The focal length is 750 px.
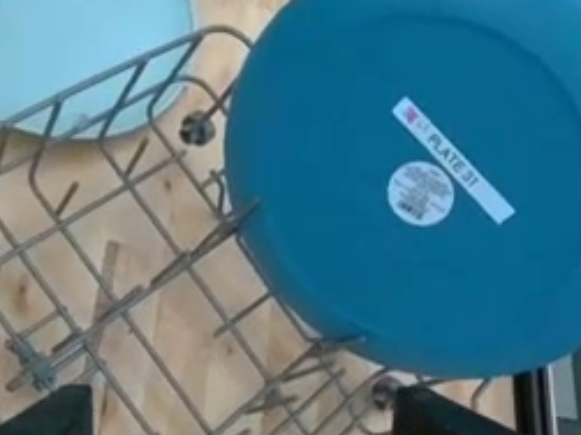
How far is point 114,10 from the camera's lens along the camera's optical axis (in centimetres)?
58.7

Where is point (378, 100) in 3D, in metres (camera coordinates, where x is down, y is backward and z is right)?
(-0.057, -0.384, 0.041)

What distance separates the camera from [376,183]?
1.271 ft

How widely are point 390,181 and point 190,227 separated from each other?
20.9cm

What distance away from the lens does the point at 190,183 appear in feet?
1.88

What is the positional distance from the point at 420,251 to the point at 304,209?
61 mm

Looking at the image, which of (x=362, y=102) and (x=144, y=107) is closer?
(x=362, y=102)

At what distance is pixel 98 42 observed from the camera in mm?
567

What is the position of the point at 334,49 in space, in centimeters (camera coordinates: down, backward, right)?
(-8.2, -38.3, 2.0)

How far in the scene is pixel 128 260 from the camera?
1.703 ft

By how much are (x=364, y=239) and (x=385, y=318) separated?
4.1 cm

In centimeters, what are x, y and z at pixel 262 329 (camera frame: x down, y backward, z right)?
(8.2, -54.5, -2.1)

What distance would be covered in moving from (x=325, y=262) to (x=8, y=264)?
221mm

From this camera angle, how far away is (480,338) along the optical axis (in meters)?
0.38

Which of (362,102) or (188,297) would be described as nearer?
(362,102)

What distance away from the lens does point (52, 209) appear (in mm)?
501

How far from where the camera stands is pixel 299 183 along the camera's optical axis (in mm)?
391

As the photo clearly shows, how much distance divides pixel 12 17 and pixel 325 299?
0.33 metres

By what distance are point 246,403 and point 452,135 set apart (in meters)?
0.24

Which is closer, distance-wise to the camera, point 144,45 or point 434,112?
point 434,112

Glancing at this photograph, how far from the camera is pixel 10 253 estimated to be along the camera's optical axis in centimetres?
47.1
